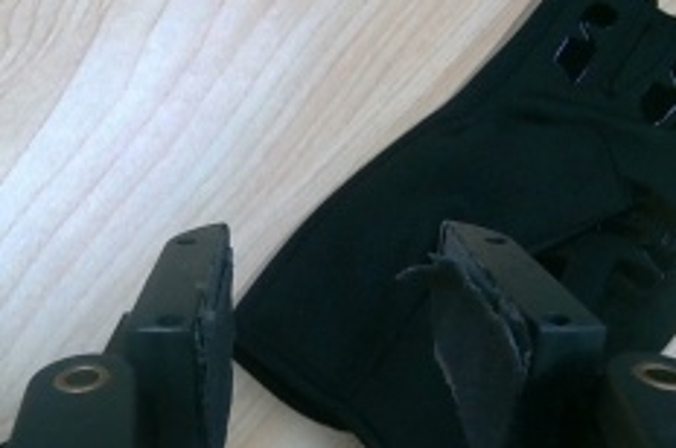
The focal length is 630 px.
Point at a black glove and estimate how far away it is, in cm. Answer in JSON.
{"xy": [610, 149], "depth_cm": 19.4}
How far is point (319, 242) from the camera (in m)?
0.176
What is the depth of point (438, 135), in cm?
19.2
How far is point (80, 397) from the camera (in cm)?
7.2
